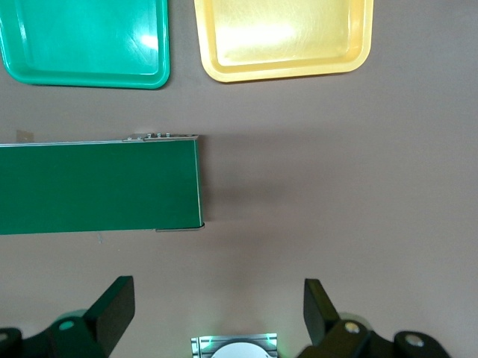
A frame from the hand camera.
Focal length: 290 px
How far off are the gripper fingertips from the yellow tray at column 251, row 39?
16.3 inches.
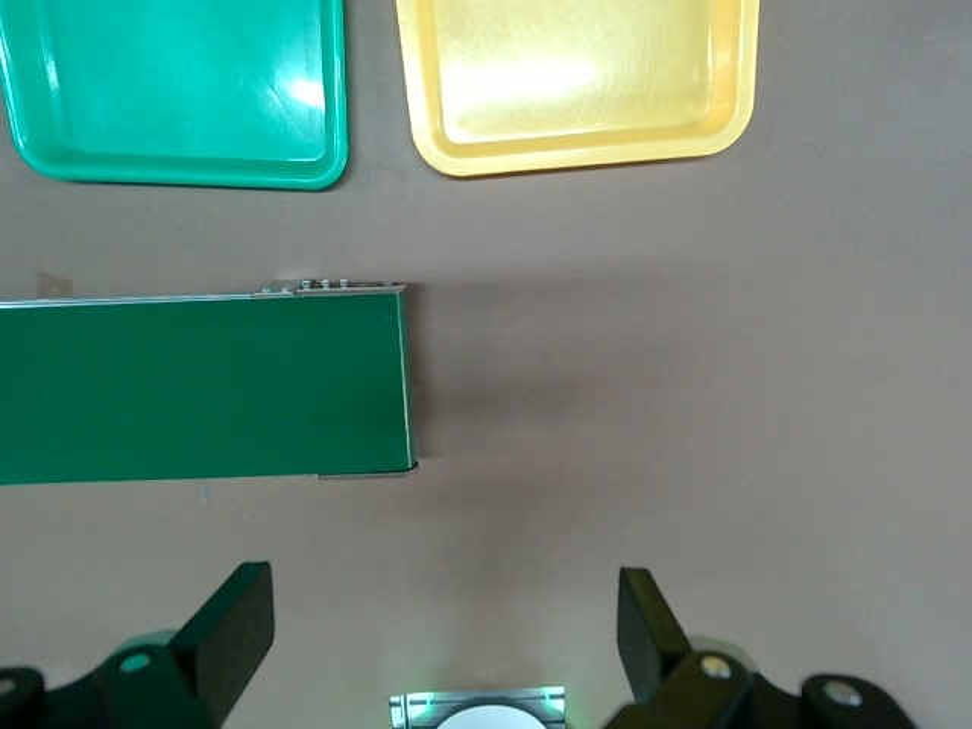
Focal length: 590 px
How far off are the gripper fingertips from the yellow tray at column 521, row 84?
16.3 inches.
